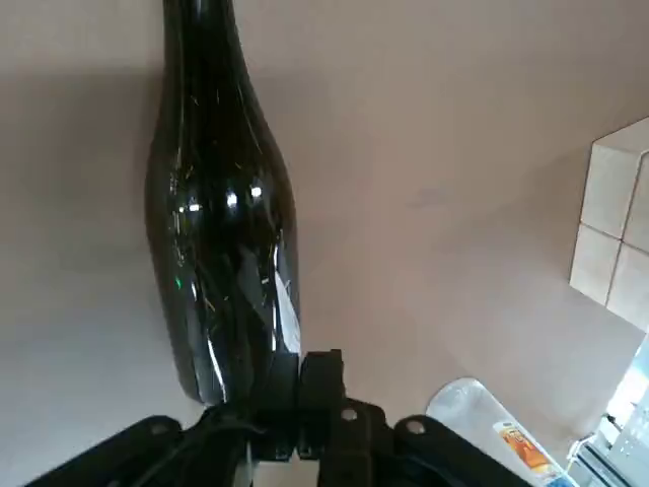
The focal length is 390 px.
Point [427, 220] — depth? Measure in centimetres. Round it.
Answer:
35 cm
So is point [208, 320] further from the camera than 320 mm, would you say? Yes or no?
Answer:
no
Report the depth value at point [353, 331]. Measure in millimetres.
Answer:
378 mm
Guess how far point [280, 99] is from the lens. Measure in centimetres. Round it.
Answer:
25 cm
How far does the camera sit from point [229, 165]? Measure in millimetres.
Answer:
195 mm
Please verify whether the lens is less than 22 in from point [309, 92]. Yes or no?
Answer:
yes
